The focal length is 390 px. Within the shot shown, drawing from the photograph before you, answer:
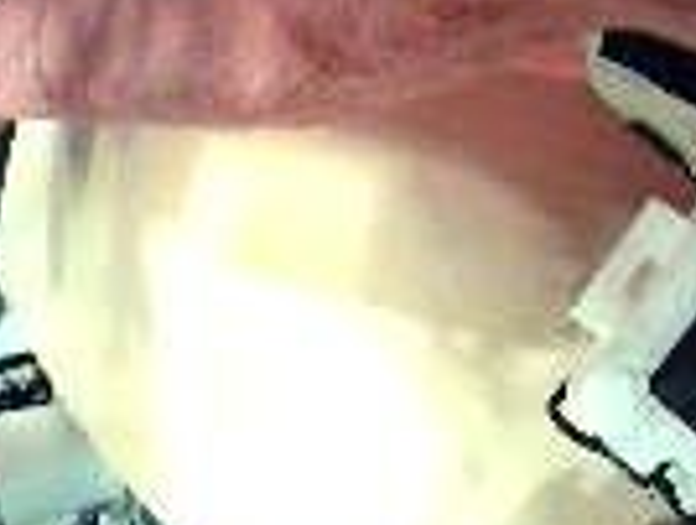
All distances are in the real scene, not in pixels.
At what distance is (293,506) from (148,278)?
129mm

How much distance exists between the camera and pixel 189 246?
170 millimetres

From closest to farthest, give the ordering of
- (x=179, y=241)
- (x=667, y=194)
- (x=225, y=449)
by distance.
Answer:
(x=667, y=194) < (x=225, y=449) < (x=179, y=241)

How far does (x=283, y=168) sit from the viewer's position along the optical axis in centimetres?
14.0

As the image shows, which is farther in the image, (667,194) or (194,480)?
(194,480)

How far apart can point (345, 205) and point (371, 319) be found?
3.5 centimetres

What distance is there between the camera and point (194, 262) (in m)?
0.167

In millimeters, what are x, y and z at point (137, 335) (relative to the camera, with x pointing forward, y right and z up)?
(196, -110, -31)

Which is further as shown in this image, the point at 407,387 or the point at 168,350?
the point at 168,350

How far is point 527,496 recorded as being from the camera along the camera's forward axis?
0.080 meters

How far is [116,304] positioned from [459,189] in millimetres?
198

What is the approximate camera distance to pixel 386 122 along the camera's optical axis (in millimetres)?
117

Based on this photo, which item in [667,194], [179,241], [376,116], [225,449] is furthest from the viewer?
[179,241]

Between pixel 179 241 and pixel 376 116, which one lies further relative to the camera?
pixel 179 241

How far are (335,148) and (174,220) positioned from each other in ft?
0.300

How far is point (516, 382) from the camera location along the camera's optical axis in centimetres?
8.6

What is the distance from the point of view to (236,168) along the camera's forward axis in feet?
0.511

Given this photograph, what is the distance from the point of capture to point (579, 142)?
85mm

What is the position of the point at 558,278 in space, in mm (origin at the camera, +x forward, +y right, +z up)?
(84, 48, -2)

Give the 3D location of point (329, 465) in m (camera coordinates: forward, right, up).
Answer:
(0.117, -0.008, -0.064)

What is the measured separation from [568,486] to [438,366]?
4.6 cm

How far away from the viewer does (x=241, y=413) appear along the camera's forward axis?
5.67 inches

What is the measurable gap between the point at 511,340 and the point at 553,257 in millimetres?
23
